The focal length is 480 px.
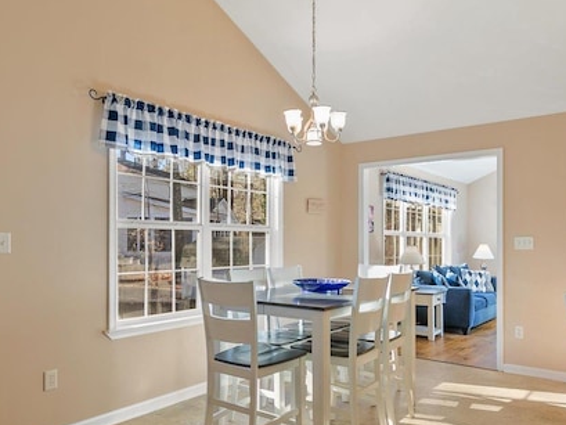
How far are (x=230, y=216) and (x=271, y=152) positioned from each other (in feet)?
2.38

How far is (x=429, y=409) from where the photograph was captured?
3332mm

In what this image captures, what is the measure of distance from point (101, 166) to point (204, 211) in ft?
3.24

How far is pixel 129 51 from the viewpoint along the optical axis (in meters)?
3.42

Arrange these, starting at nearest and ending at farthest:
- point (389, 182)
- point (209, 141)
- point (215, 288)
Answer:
point (215, 288)
point (209, 141)
point (389, 182)

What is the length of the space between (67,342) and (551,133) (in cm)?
421

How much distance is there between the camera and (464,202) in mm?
9779

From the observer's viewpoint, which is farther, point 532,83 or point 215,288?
point 532,83

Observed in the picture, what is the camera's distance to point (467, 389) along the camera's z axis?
3767mm

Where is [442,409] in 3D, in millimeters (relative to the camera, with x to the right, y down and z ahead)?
(1153, 1423, 3333)

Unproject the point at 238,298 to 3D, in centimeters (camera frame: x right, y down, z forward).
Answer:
(-22, 44, 240)

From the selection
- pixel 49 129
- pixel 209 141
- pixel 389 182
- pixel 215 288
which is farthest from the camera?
pixel 389 182

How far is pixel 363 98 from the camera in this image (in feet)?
15.9

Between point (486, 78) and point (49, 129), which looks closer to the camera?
point (49, 129)

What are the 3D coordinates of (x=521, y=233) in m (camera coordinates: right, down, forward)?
(2.19, 0.19, 4.31)

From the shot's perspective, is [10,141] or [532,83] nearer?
[10,141]

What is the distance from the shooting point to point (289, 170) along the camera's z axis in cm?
469

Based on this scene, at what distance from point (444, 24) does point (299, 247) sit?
240 cm

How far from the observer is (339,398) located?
11.8 feet

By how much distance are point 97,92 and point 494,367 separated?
4.10 m

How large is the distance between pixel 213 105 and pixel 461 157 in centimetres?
248

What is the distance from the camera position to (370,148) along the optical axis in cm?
537

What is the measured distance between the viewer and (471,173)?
9.37 meters
